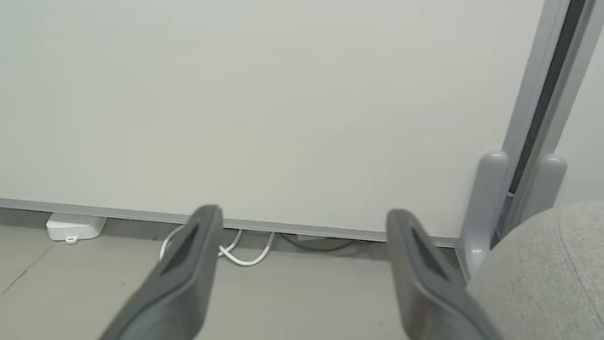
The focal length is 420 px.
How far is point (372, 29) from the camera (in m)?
0.53
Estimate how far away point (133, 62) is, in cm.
58.8
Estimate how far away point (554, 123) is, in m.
0.56
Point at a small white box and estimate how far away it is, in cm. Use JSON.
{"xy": [73, 228], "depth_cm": 78.0}
